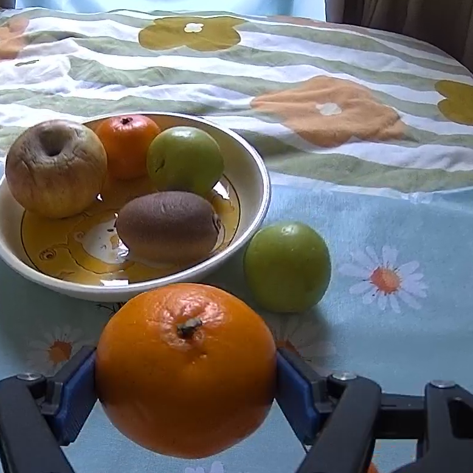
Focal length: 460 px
<question>Which side of the bowl near (73, 256) do I nudge, right or left, so it ends up closer to the middle of the image?</question>
<answer>left</answer>
<question>If y grows downward from the top of the photo, does the green round apple-like fruit near (286, 259) have a smaller y than the green apple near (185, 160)?</question>
<answer>no</answer>
<question>Which side of the green apple is the inner side, facing the green round apple-like fruit near (286, 259), in the image, right or left?</question>
<answer>right</answer>
<question>For a time-of-flight sensor at the lens, would the big orange near (185, 357) or the kiwi return its echo later? Answer the big orange near (185, 357) or the kiwi.</question>
<answer>the kiwi</answer>
<question>Going by the picture, should the kiwi be shifted left or right to make it more off-centre?</question>
<answer>left</answer>
<question>Suppose the picture is shown in a mirror. Does the kiwi then appear on the right?</question>
<answer>yes</answer>
